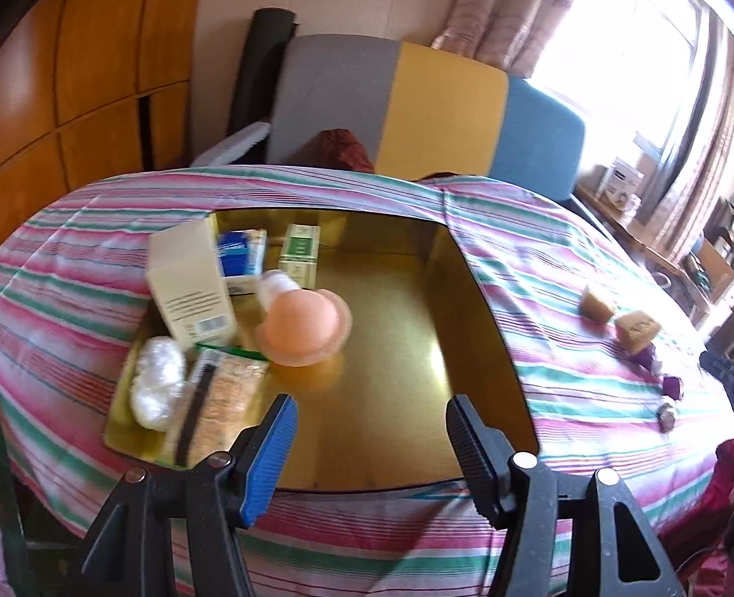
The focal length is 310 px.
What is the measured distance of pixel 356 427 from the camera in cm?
21.2

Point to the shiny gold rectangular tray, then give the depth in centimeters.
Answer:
(482, 319), 25.7 centimeters

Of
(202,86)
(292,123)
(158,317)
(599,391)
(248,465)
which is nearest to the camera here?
(248,465)

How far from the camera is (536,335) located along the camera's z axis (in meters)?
0.32

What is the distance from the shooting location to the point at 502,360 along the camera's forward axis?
0.22 meters

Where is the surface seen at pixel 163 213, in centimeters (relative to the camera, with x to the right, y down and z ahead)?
(-31.4, -13.7, 38.4)

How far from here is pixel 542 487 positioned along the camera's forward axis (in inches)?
2.24

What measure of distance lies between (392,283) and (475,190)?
351 mm

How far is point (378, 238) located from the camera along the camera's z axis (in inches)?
14.08

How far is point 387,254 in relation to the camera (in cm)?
37.4

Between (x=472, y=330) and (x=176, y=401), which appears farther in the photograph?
(x=472, y=330)

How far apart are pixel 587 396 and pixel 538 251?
0.29 m

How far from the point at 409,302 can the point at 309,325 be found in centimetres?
13.0

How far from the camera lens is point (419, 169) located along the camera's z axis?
95.9 cm

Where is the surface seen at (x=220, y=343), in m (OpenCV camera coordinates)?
(-0.120, 0.036, 0.226)

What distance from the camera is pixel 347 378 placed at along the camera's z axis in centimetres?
24.1

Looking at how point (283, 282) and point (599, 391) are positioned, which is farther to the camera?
point (599, 391)

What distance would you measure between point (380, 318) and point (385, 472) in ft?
0.48
